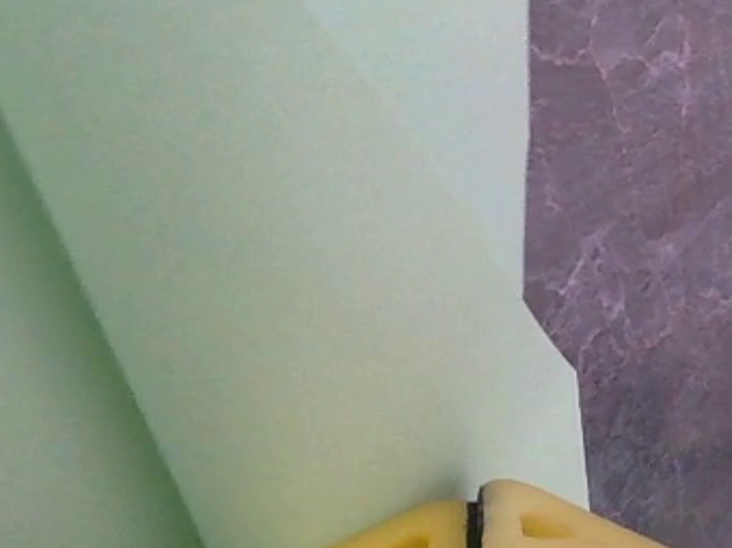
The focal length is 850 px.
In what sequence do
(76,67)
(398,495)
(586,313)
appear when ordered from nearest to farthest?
(76,67)
(398,495)
(586,313)

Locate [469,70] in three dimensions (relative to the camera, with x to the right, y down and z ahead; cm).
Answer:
(1.4, -2.7, 11.0)

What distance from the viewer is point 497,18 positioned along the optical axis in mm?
114

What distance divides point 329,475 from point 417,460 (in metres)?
0.012

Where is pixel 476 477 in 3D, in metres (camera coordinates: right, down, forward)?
(0.013, 0.024, 0.099)

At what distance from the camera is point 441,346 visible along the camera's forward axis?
9.7cm

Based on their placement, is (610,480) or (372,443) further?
(610,480)

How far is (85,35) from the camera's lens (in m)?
0.070

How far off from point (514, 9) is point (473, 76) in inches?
0.56

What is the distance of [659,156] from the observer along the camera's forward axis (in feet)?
0.487

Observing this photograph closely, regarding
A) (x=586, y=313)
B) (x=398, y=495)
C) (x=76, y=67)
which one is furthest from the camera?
(x=586, y=313)

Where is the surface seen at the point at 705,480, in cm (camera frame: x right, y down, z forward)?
(7.0, 4.2, 16.9)

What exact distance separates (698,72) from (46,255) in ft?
0.423

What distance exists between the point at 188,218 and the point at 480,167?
0.049 meters

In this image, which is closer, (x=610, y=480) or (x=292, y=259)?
(x=292, y=259)

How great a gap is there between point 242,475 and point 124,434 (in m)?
0.011

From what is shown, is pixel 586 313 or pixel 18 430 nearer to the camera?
pixel 18 430

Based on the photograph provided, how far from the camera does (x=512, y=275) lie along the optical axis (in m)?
0.120

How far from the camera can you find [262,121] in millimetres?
80

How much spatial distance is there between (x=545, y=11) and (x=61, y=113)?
0.076 m

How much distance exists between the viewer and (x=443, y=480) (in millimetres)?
95

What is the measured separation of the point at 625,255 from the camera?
5.58 inches

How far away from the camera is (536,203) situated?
0.123 m
